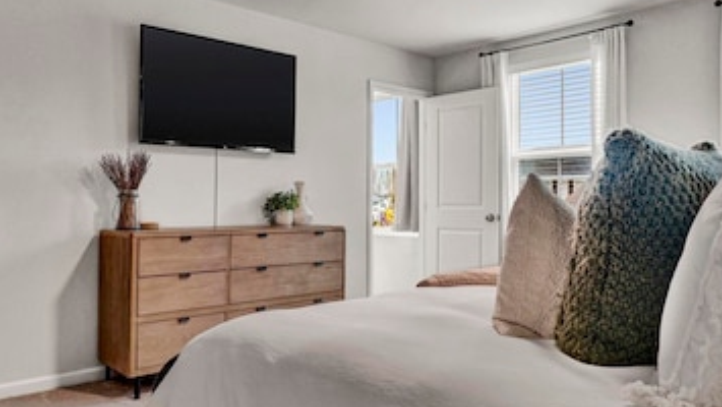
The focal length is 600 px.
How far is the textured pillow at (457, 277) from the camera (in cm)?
239.3
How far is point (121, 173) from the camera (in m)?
3.713
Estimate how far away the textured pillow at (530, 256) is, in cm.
140.4
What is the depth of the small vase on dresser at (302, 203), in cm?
454.7
